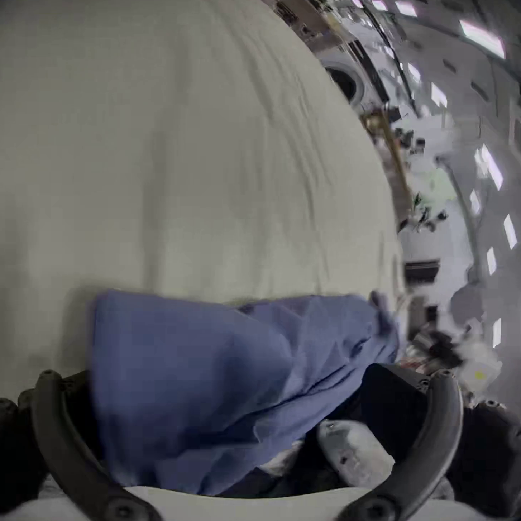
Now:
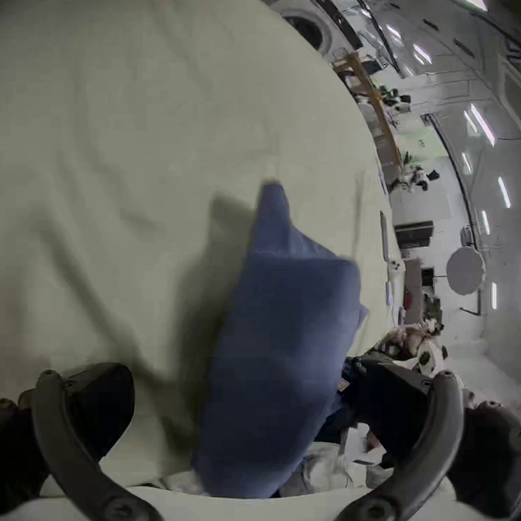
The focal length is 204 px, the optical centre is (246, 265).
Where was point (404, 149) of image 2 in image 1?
[415, 190]
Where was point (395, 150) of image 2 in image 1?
[407, 192]
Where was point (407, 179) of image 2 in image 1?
[416, 219]
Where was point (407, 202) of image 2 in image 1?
[415, 241]
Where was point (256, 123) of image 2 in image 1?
[337, 212]
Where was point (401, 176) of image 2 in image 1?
[410, 216]
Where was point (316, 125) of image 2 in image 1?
[357, 200]
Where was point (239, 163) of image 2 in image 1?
[334, 238]
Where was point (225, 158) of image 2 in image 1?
[331, 236]
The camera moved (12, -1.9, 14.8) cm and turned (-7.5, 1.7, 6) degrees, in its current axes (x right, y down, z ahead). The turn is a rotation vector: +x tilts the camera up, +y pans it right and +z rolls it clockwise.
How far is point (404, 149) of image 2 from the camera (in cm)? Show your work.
Same point in image 1: (415, 190)
Lens distortion: too large to triangulate
Depth by eye ≈ 341.3 cm
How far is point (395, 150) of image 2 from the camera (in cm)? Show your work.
Same point in image 1: (407, 192)
Lens distortion: too large to triangulate
Depth by eye ≈ 155.6 cm
